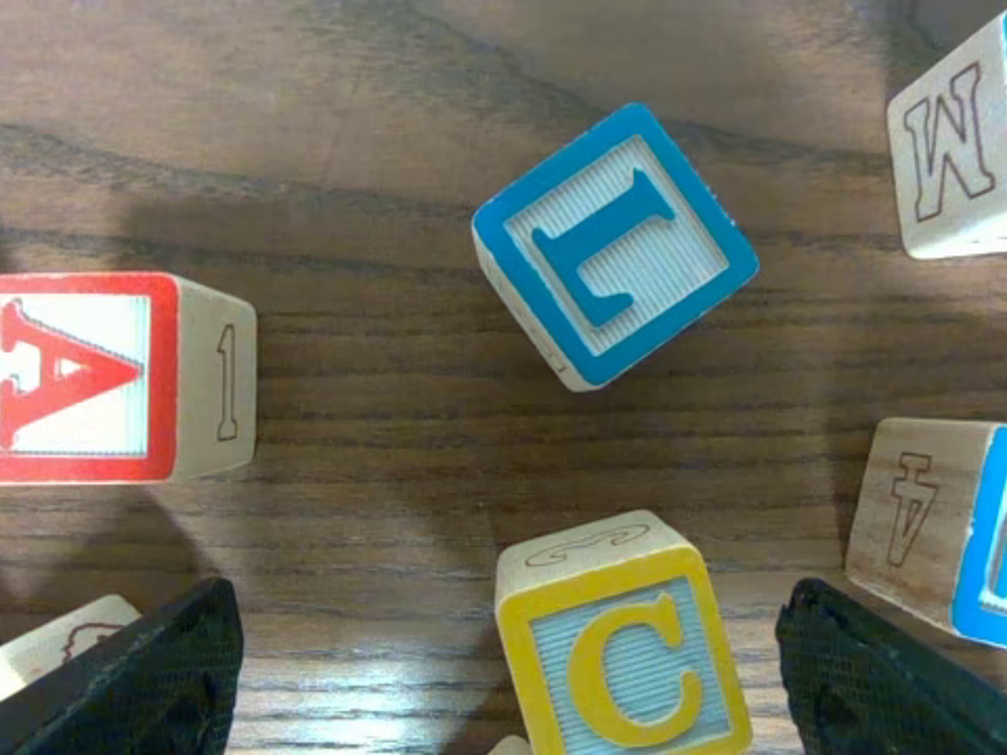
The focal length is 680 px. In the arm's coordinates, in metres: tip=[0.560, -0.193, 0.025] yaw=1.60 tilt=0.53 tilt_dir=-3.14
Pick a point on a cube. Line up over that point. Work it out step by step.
Cube: at (82, 378)
Where the gripper would land: (497, 619)
Offset right in the image ≈ -0.057 m
Offset up in the image ≈ 0.033 m
Image right, in the arm's axes = (cos(yaw), sin(yaw)) = (cos(1.60), sin(1.60)) = (-0.029, 1.000)
Image up, in the arm's axes = (-sin(yaw), cos(yaw)) = (-1.000, -0.029)
Move = offset right × image right + offset up × image up = -0.057 × (-0.029, 1.000) + 0.033 × (-1.000, -0.029) = (-0.031, -0.058) m
New position = tip + move = (0.560, -0.193) + (-0.031, -0.058) = (0.529, -0.251) m
Distance to move = √((-0.031)² + (-0.058)²) = 0.066 m
Lined up already (within 0.02 m)? 0.066 ≥ 0.02, so no
